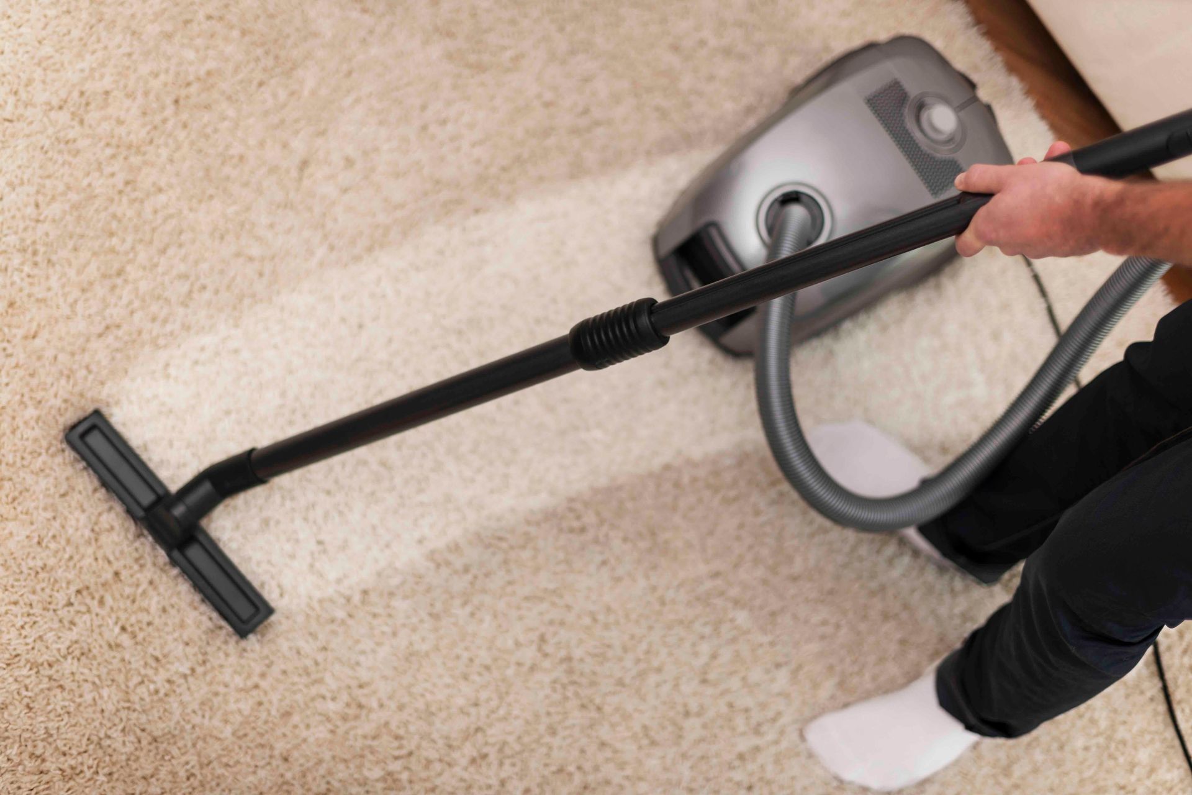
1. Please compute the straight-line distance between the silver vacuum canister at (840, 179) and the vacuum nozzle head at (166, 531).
0.83m.
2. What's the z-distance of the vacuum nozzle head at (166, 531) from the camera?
1.21m.
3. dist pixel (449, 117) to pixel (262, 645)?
0.67m.
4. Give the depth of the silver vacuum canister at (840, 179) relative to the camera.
1.30m.
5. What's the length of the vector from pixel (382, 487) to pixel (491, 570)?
0.16m.
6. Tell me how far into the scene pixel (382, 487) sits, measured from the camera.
1.32m.
